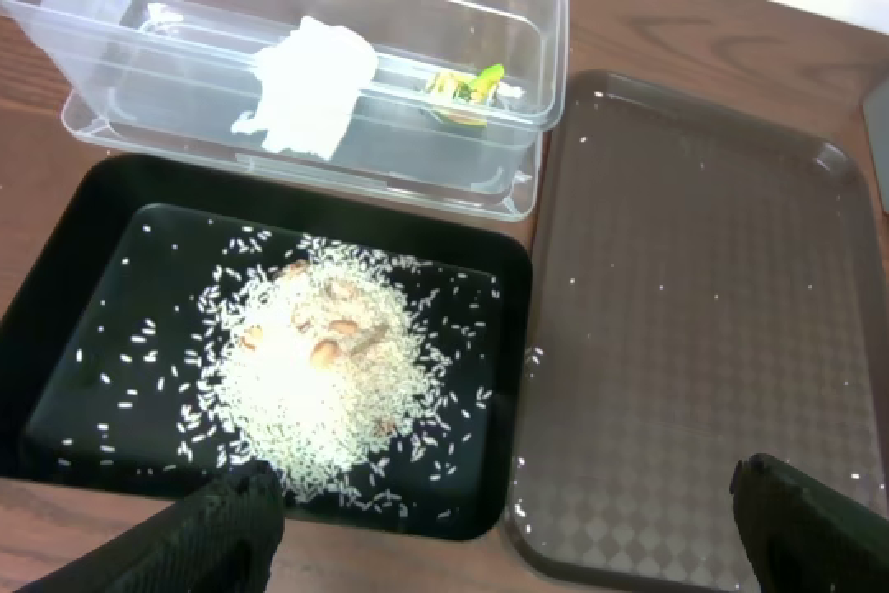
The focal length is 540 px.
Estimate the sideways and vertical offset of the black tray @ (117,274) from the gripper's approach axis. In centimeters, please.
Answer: 23.7 centimetres to the left, then 5.8 centimetres down.
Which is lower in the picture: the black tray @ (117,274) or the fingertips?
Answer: The fingertips.
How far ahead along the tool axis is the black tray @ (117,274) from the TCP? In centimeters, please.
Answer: ~22.6 centimetres.
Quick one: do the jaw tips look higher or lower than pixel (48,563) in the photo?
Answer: Higher.
